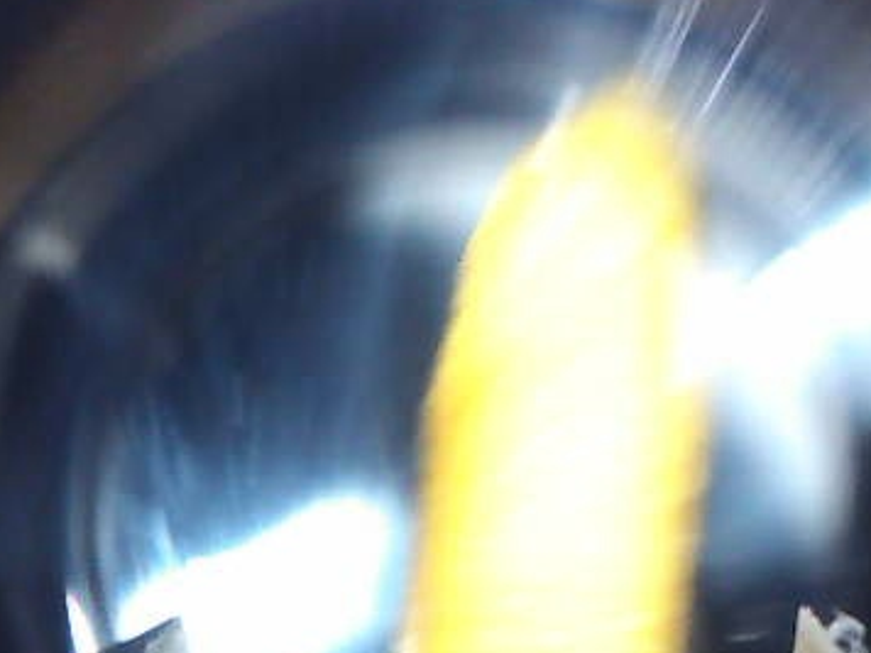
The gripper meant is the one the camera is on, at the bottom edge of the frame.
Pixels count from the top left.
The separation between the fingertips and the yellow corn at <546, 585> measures 1.3 centimeters.
